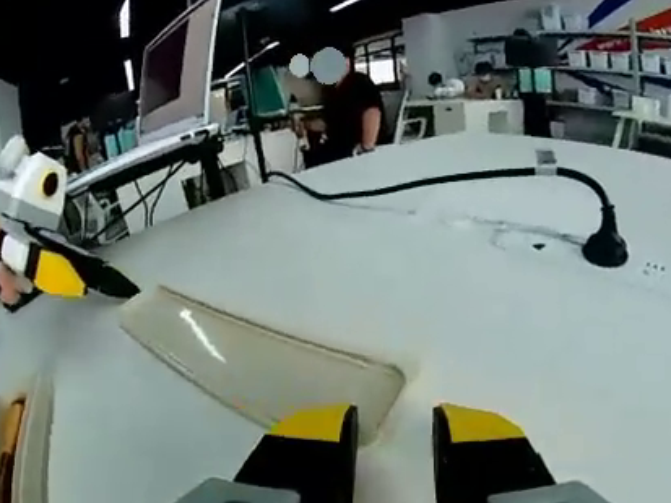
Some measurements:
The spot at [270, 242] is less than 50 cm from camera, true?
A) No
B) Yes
B)
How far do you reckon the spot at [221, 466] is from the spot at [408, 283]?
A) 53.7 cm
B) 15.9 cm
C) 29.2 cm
B)
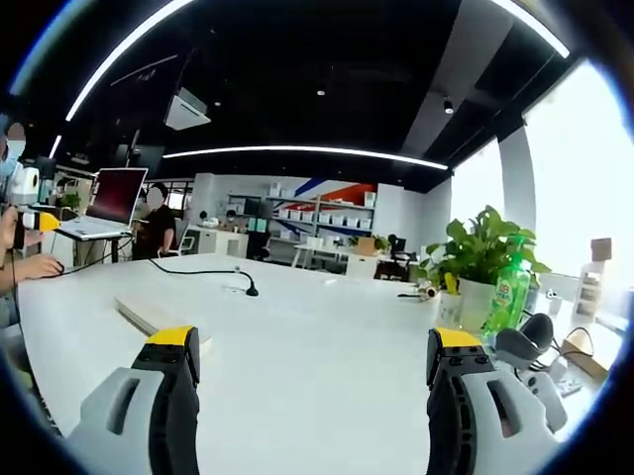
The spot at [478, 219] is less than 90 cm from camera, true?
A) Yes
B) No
A)
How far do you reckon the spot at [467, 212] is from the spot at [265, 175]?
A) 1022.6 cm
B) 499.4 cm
B)
